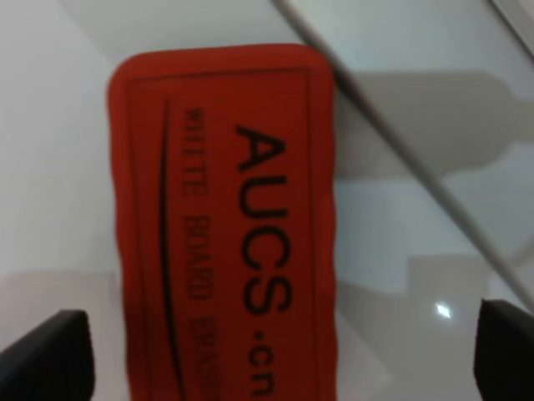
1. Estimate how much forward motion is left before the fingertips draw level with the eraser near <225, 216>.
Approximately 2.2 centimeters
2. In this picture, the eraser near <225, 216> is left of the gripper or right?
Left
